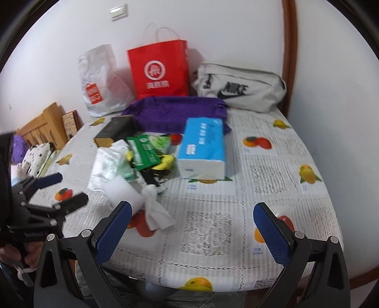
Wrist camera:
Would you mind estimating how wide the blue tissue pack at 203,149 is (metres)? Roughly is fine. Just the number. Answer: 0.09
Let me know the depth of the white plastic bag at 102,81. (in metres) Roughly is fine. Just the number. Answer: 0.44
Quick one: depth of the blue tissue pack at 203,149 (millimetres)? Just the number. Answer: 271
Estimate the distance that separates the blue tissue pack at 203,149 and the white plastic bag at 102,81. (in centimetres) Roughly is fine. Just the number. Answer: 52
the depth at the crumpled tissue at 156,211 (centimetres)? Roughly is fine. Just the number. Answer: 23
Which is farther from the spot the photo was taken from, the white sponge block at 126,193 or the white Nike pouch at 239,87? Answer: white Nike pouch
